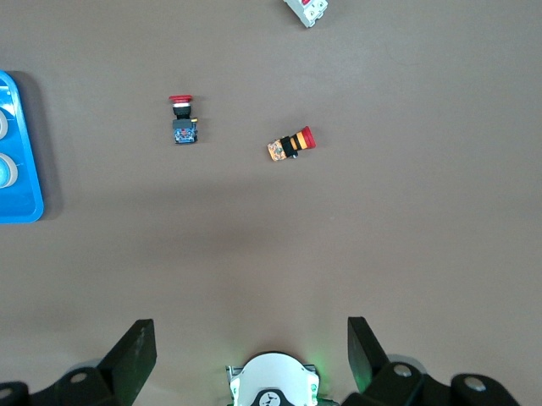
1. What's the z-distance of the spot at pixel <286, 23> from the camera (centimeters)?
52.3
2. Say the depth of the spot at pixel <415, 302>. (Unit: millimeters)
650
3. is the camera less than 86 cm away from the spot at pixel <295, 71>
yes
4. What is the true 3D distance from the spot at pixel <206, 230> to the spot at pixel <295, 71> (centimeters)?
32.5
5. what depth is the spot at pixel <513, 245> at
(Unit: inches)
24.2
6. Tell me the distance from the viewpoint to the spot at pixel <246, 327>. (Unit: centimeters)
67.3
